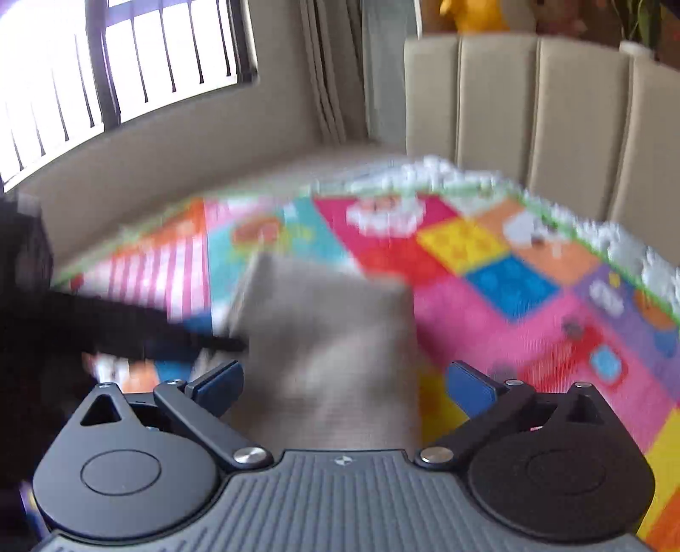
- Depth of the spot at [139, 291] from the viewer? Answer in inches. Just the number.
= 16.2
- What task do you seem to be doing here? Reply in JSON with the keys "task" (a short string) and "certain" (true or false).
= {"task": "possibly handling or folding a soft, greyish-beige item over a bed", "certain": false}
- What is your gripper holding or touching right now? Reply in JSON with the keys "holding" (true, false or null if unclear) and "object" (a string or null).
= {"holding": false, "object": null}
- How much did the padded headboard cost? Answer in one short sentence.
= I can't tell the headboard's price from a photo.
